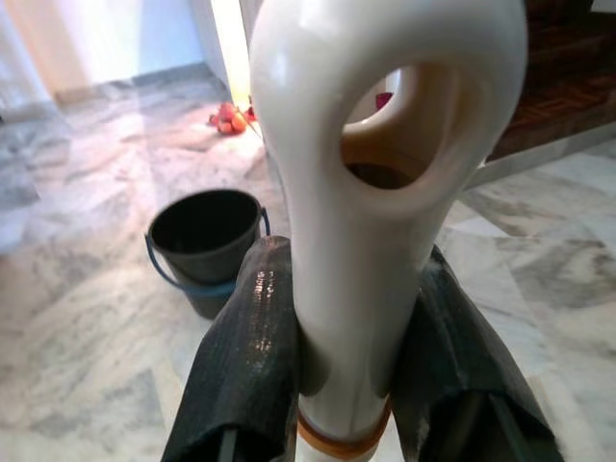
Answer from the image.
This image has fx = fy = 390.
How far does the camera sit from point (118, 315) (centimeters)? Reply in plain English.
The camera is separated from point (118, 315) by 116cm.
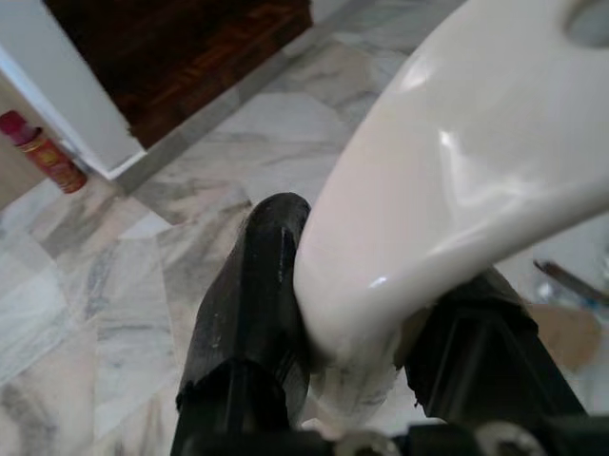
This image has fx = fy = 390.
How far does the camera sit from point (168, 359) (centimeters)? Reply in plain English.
The camera is separated from point (168, 359) by 94cm.
